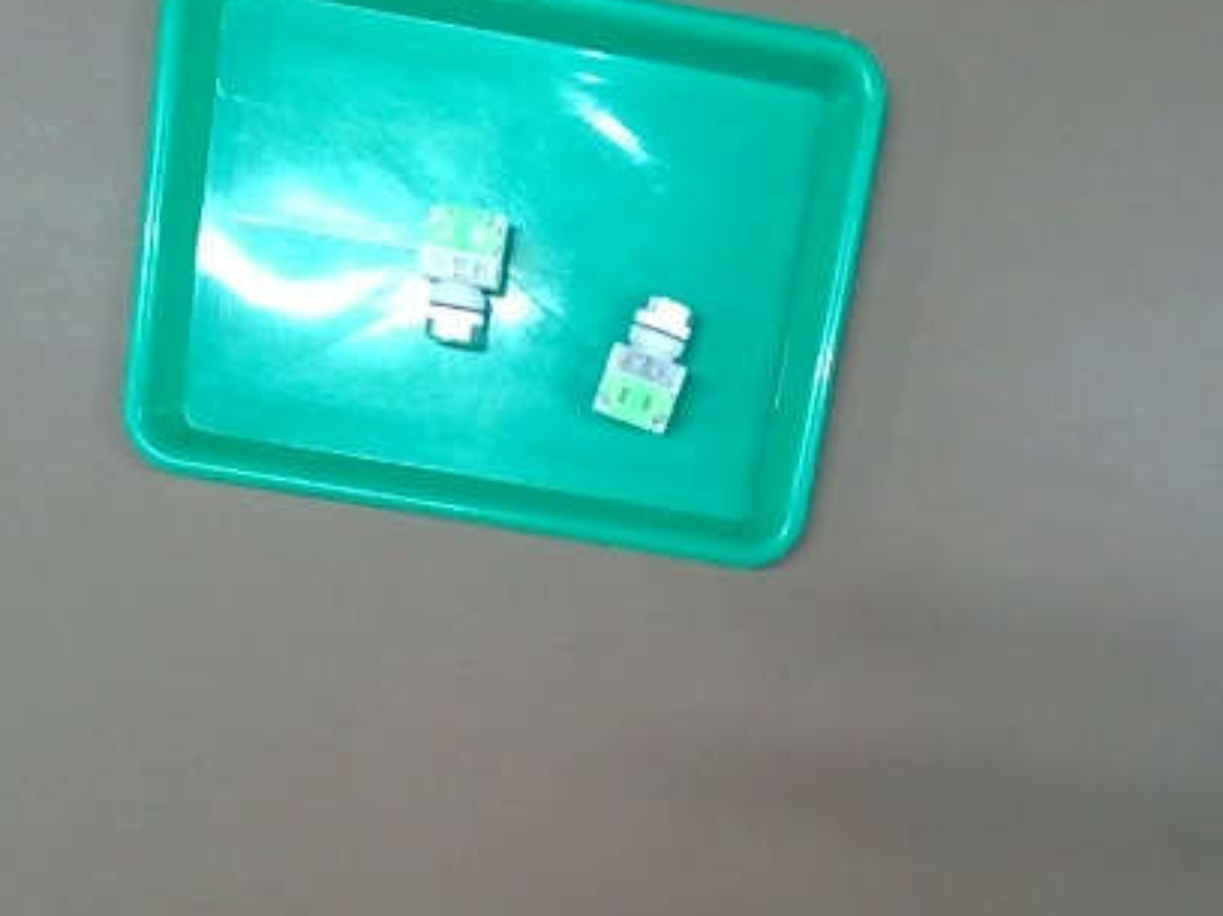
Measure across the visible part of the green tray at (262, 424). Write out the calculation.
True size ≈ 33.6 cm
Edge pixels: (147, 186), (844, 313)
Size in pixels = √((844 - 147)² + (313 - 186)²) = 708 px
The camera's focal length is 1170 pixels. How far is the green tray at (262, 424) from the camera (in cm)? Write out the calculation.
Distance = focal length × true size / size in pixels = 1170 × 33.6 / 708 = 55.5 cm
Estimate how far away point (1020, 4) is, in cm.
55.7
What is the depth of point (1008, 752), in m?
0.629
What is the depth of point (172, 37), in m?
0.532
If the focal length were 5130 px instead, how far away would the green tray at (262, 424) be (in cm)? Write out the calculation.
Distance = focal length × true size / size in pixels = 5130 × 33.6 / 708 = 243.5 cm
